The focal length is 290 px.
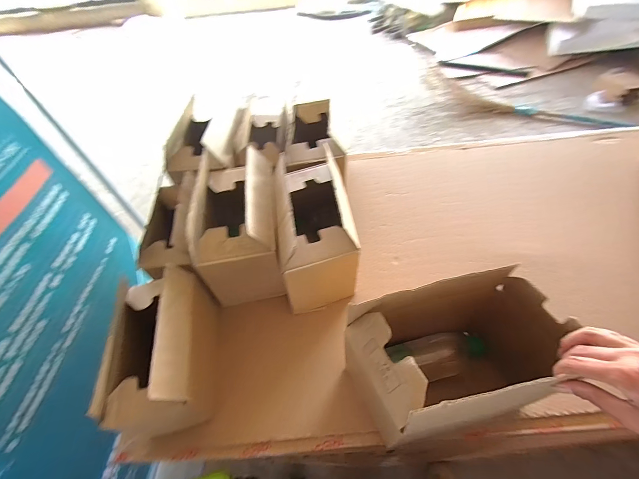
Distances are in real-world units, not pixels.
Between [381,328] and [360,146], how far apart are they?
72.76 inches

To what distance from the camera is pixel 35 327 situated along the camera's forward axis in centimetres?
60.1

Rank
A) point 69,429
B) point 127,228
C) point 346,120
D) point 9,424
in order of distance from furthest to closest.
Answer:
1. point 346,120
2. point 127,228
3. point 69,429
4. point 9,424

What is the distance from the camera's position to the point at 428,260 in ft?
2.07

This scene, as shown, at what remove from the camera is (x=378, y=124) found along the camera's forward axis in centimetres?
217.2

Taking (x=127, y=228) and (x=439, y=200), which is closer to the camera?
(x=439, y=200)

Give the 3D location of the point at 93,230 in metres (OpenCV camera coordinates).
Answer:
(-0.586, -0.023, 0.752)

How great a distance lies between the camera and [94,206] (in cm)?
76.5

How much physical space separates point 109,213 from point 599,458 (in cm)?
176.1

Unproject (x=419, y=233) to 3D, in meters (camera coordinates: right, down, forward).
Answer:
(0.231, -0.014, 0.673)

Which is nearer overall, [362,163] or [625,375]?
[625,375]

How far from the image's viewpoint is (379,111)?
2.22m

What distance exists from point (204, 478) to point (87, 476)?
51.6 centimetres

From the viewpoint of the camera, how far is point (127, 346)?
422mm

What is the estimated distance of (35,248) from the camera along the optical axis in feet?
2.00

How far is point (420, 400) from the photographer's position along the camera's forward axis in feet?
0.97

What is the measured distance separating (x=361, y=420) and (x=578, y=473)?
45.70 inches

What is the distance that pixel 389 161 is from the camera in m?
0.82

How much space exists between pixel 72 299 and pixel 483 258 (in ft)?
3.09

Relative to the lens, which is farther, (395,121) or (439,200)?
(395,121)

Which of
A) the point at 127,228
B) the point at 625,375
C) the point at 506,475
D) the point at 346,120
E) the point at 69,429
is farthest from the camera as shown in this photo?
the point at 346,120

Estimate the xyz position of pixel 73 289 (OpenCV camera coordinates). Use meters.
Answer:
(-0.585, 0.120, 0.692)

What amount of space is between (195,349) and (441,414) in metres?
0.41
